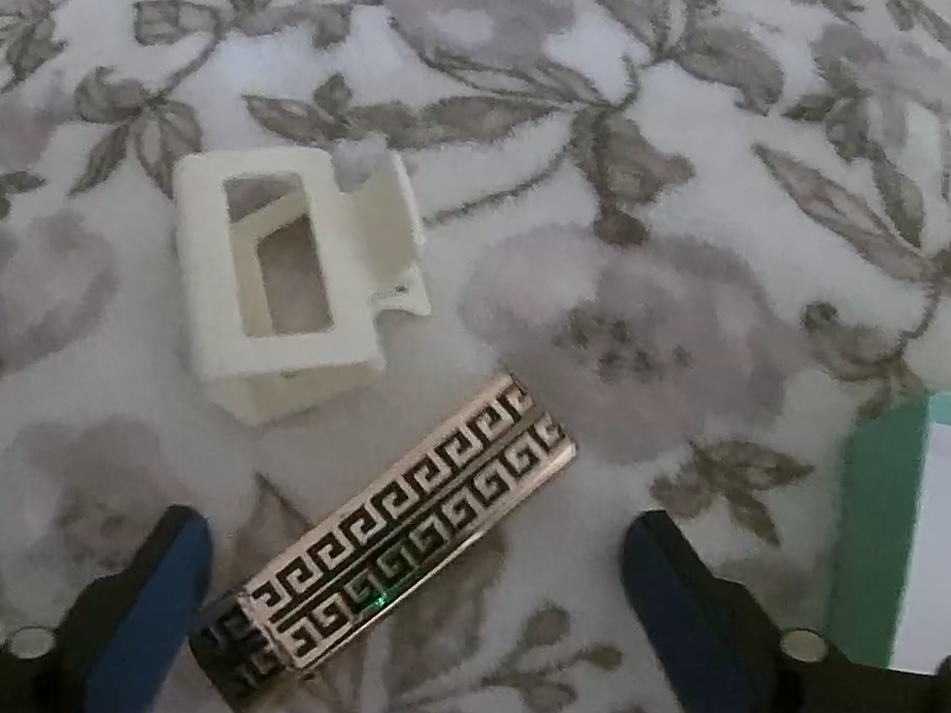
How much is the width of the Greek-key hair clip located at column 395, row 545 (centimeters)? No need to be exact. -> 2 centimeters.
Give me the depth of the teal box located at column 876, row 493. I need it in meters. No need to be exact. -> 0.10 meters.
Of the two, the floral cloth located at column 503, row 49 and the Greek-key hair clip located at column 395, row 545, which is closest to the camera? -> The Greek-key hair clip.
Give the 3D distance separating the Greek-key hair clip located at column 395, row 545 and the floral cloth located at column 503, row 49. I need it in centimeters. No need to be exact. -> 13 centimeters.
